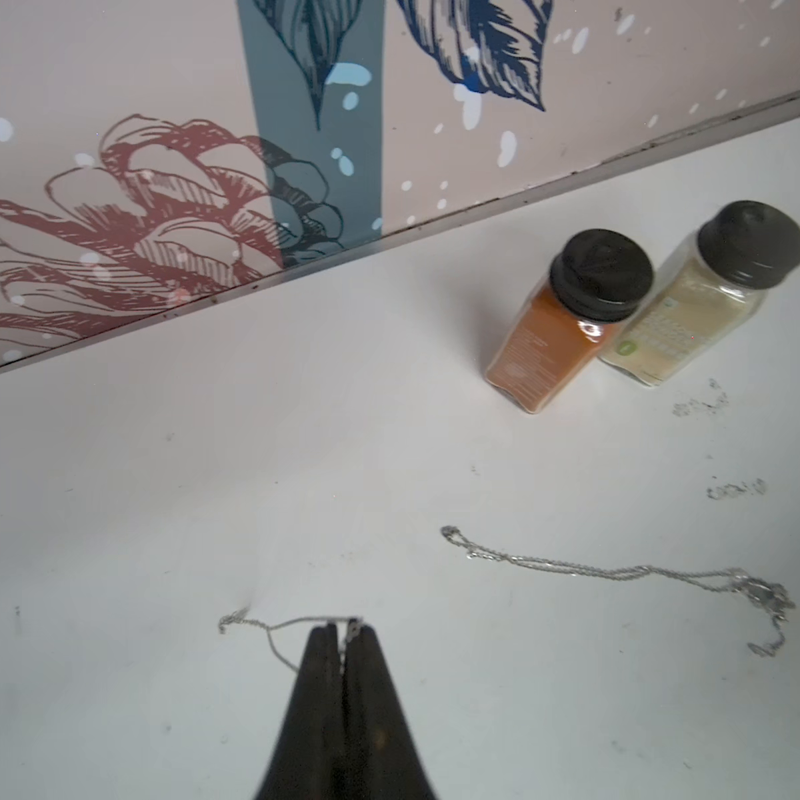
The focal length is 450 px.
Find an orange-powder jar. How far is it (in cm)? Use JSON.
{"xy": [597, 281], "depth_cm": 20.5}
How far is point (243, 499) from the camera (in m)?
0.267
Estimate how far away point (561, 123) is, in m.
0.370
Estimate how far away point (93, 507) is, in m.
0.264
